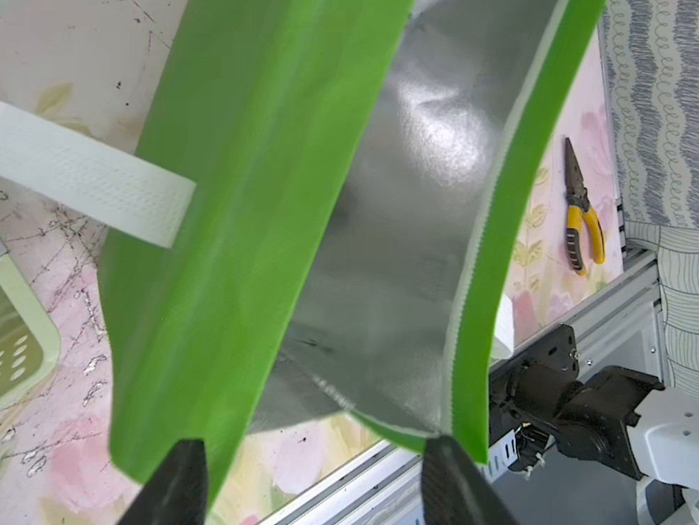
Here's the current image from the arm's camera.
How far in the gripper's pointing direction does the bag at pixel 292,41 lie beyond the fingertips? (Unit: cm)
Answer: 6.9 cm
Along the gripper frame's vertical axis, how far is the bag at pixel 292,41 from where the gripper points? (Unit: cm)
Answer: 6.5 cm up
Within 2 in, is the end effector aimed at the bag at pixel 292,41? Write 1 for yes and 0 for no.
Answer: 0
